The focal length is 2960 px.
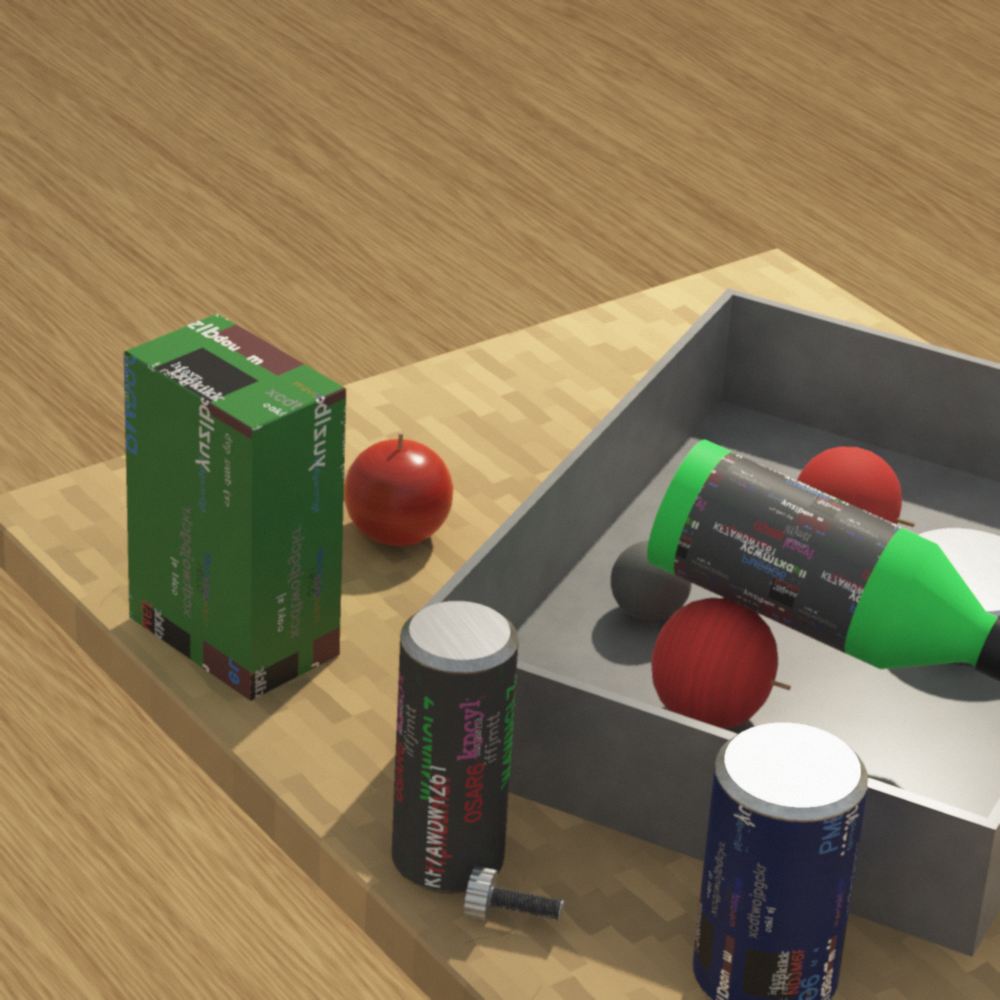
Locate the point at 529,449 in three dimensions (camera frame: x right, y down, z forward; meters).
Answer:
(0.017, -0.029, 1.710)

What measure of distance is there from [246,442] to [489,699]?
0.625 feet

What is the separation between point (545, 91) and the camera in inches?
151.30

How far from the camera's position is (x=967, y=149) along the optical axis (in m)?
3.76

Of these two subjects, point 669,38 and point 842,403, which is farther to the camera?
point 669,38

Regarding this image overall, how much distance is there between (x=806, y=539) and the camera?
142.9 cm

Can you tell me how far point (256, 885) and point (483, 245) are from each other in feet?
3.87

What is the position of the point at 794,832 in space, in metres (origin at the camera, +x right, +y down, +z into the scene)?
(0.124, 0.140, 1.251)

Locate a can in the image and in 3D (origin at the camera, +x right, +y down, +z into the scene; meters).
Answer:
(779, 865), at (0.119, 0.156, 1.261)

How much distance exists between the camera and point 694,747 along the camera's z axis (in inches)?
54.12

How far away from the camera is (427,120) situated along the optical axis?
375.3 centimetres

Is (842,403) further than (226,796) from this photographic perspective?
No

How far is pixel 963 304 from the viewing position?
341.4 cm

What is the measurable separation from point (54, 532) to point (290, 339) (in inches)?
65.61

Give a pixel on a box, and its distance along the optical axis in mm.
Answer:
[234,503], 1439 mm

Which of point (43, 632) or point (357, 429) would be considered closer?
point (357, 429)

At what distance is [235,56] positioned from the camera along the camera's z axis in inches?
152.98

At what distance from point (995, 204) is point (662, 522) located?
7.472 ft

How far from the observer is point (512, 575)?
1524mm
